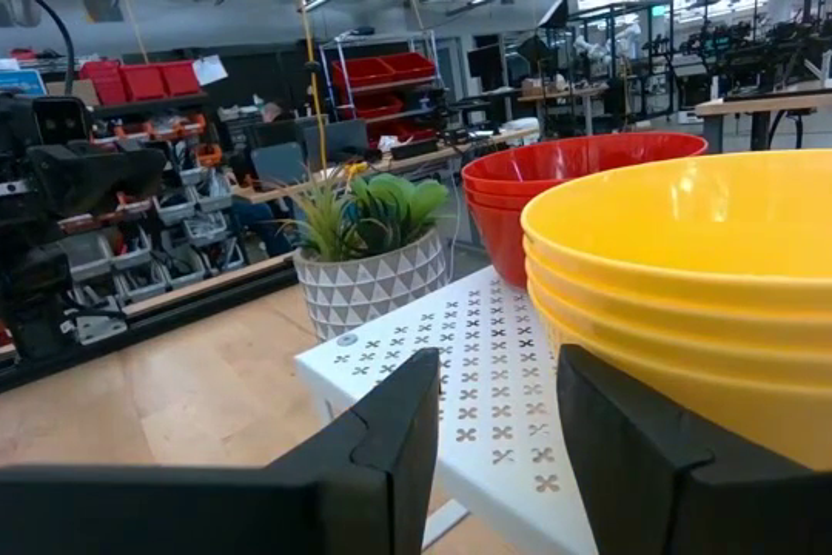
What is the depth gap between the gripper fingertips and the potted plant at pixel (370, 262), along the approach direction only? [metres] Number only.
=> 0.274
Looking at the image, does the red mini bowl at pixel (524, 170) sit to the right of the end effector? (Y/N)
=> Y
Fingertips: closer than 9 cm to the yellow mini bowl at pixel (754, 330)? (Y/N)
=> Y
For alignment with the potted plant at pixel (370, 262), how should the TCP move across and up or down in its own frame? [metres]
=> left: 0.069; down: 0.069
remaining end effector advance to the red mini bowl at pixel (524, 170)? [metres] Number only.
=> 0.200
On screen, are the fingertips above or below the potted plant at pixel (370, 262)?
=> below
